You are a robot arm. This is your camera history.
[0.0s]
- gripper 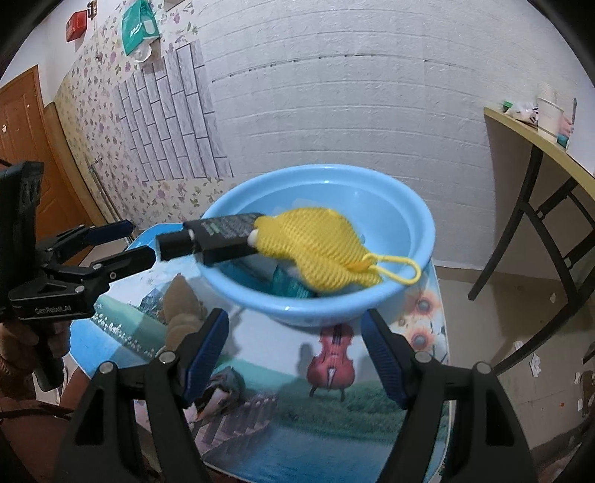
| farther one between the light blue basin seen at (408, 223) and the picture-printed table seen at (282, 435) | light blue basin |
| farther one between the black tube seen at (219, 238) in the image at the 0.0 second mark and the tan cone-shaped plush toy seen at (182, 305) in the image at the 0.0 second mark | tan cone-shaped plush toy |
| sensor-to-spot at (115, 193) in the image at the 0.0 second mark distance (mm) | 1217 |
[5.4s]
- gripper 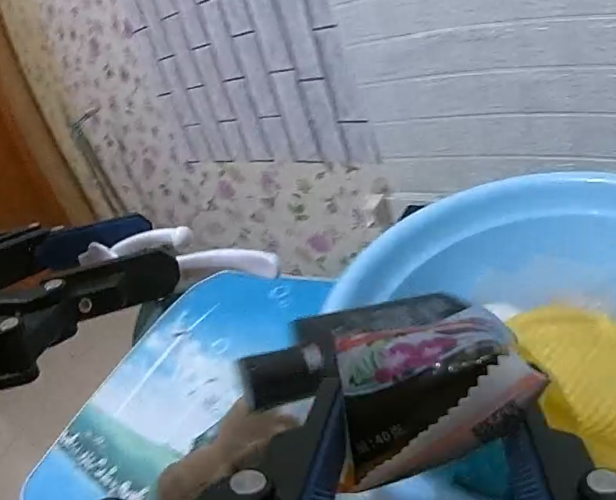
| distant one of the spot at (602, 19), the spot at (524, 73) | spot at (524, 73) |
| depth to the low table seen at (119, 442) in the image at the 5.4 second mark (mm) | 380 |
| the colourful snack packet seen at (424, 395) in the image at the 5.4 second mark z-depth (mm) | 96 |
